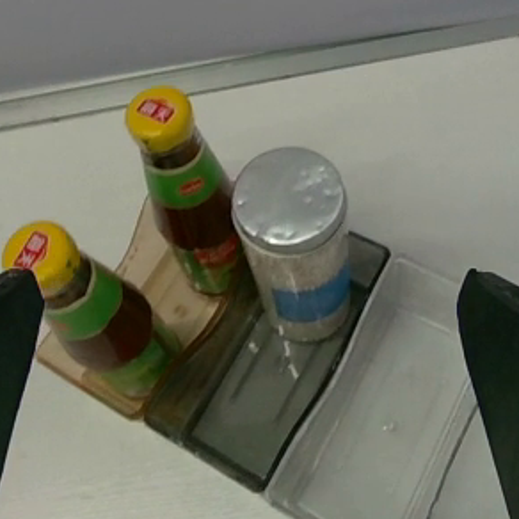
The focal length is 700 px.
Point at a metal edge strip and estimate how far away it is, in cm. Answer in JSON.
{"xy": [20, 109], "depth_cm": 60.8}
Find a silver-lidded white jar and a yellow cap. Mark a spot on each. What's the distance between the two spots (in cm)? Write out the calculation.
Silver-lidded white jar: at (288, 205), depth ≈ 34.6 cm
Yellow cap: at (157, 118), depth ≈ 33.3 cm
Gap in the image plane ≈ 7.6 cm
Depth gap = 34.6 - 33.3 = 1.3 cm
Total distance = √(gap in the image plane² + depth gap²) = √(7.6² + 1.3²) = 7.7 cm
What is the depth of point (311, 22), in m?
0.585
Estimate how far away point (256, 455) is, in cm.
43.0
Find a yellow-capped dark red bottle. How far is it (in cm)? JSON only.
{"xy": [189, 187], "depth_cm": 36.5}
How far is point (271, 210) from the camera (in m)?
0.346
